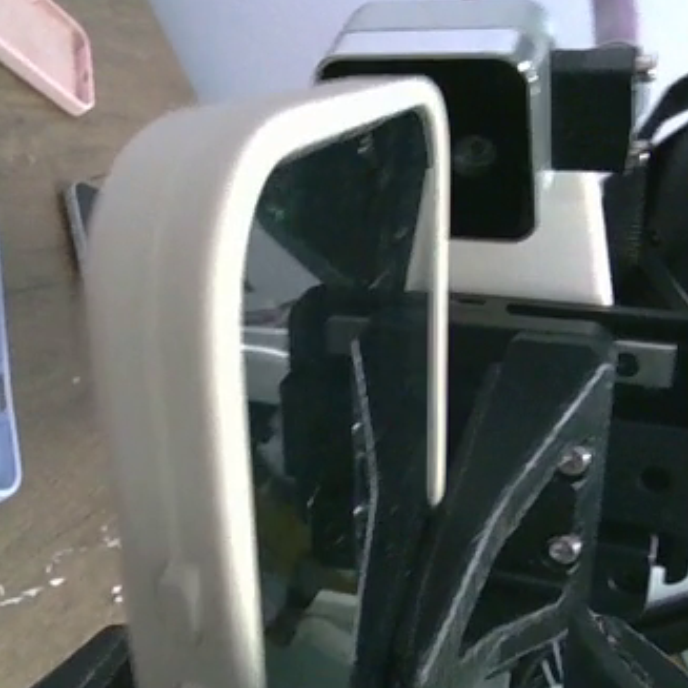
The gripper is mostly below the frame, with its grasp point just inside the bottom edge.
How should the TCP move, along its own three axes, to reach the white case near (169, 247)? [centimetres]

1.4 cm to the left, 5.4 cm up and 1.4 cm back, relative to the hand.

